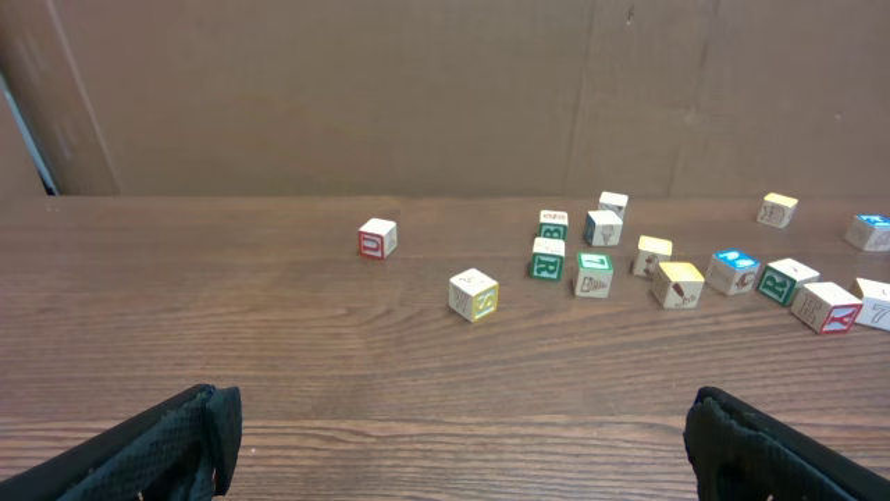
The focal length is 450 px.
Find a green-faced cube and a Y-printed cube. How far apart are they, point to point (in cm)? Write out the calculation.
Green-faced cube: at (786, 276), depth ≈ 40.2 cm
Y-printed cube: at (474, 290), depth ≈ 37.8 cm
Difference in the image plane ≈ 28.2 cm
Depth difference = 40.2 - 37.8 = 2.4 cm
Distance = √(difference in the image plane² + depth difference²) = √(28.2² + 2.4²) = 28.3 cm
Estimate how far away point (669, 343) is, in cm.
36.7
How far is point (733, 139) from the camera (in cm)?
59.4
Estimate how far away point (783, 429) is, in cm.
7.3
